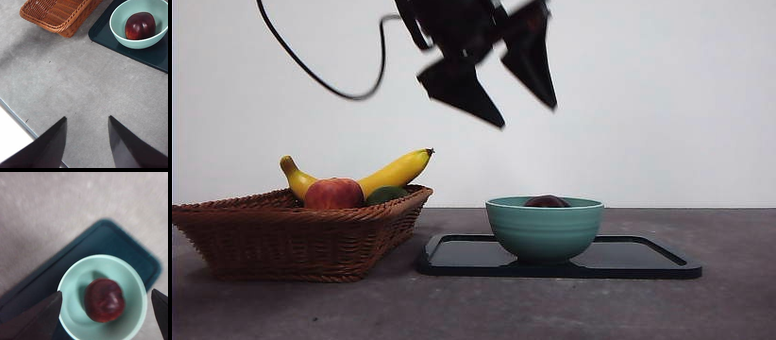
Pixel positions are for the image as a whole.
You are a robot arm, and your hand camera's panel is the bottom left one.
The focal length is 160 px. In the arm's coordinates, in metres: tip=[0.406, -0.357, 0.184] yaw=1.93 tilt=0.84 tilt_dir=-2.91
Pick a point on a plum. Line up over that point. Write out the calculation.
Plum: pixel (103, 300)
Where the gripper would land: (98, 312)
Error right in the picture ≈ 0.008 m
Error up in the picture ≈ 0.015 m
Picture right, in the arm's axes = (cos(yaw), sin(yaw)) = (cos(1.93), sin(1.93)) = (-0.352, 0.936)
Picture up, in the arm's axes = (-sin(yaw), cos(yaw)) = (-0.936, -0.352)
Move = error right × picture right + error up × picture up = 0.008 × (-0.352, 0.936) + 0.015 × (-0.936, -0.352) = (-0.017, 0.002) m
Goal = tip + move = (0.406, -0.357) + (-0.017, 0.002) = (0.389, -0.355) m
Length of the move = √((-0.017)² + 0.002²) = 0.017 m
Lined up before the move (within 0.02 m)? 0.017 < 0.02, so yes
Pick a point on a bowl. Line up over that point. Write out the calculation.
Bowl: pixel (71, 277)
Where the gripper would land: (98, 312)
Error right in the picture ≈ -0.040 m
Error up in the picture ≈ 0.050 m
Picture right, in the arm's axes = (cos(yaw), sin(yaw)) = (cos(1.93), sin(1.93)) = (-0.352, 0.936)
Picture up, in the arm's axes = (-sin(yaw), cos(yaw)) = (-0.936, -0.352)
Move = error right × picture right + error up × picture up = -0.040 × (-0.352, 0.936) + 0.050 × (-0.936, -0.352) = (-0.033, -0.055) m
Goal = tip + move = (0.406, -0.357) + (-0.033, -0.055) = (0.373, -0.412) m
Length of the move = √((-0.033)² + (-0.055)²) = 0.064 m
Lined up before the move (within 0.02 m)? 0.064 ≥ 0.02, so no
